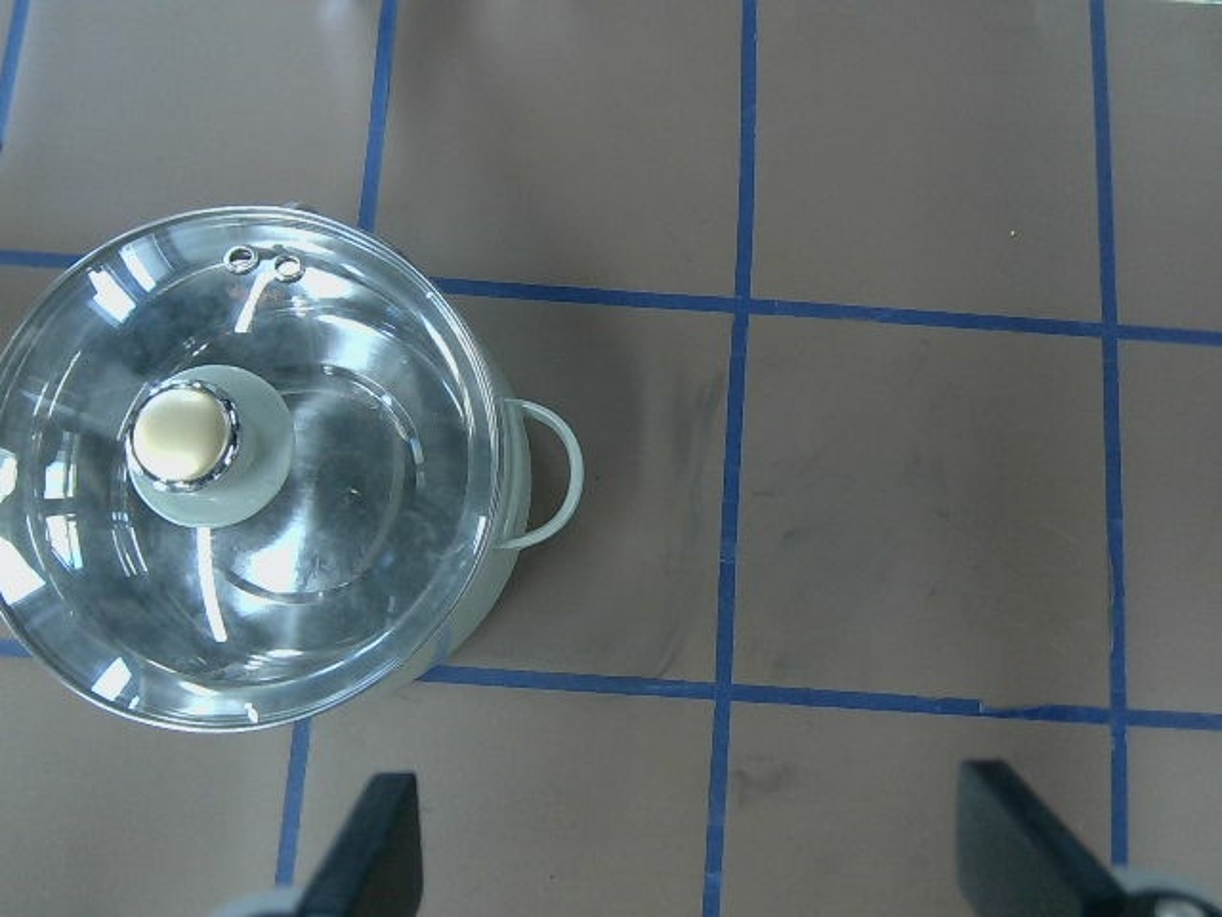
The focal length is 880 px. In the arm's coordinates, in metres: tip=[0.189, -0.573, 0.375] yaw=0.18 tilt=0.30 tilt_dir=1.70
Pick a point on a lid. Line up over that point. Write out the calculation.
Lid: at (252, 444)
Where the gripper would land: (631, 684)
Error right in the picture ≈ -0.158 m
Error up in the picture ≈ 0.107 m
Picture right, in the arm's axes = (cos(yaw), sin(yaw)) = (cos(0.18), sin(0.18)) = (0.984, 0.179)
Picture up, in the arm's axes = (-sin(yaw), cos(yaw)) = (-0.179, 0.984)
Move = error right × picture right + error up × picture up = -0.158 × (0.984, 0.179) + 0.107 × (-0.179, 0.984) = (-0.175, 0.077) m
Goal = tip + move = (0.189, -0.573) + (-0.175, 0.077) = (0.014, -0.496) m
Distance to move = √((-0.175)² + 0.077²) = 0.191 m
Lined up to begin with (within 0.02 m)? 0.191 ≥ 0.02, so no
